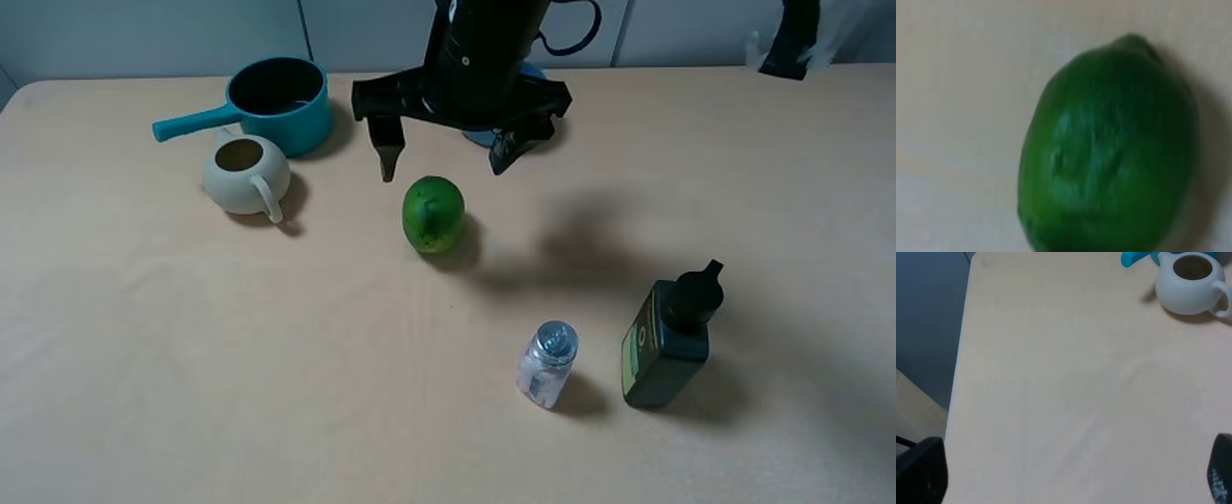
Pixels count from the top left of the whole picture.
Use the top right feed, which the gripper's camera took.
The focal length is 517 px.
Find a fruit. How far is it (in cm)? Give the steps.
Location: (1106, 157)
Opposite edges: (1030, 126), (1189, 193)
Size in the image = √((1189 − 1030)² + (193 − 126)²) = 173 px
True size ≈ 5.8 cm
Distance from the camera = focal length × true size ÷ size in the image = 517 × 5.8 ÷ 173 = 17.3 cm
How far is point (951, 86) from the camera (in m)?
0.224
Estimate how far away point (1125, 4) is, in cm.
20.3
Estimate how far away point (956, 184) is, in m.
0.234
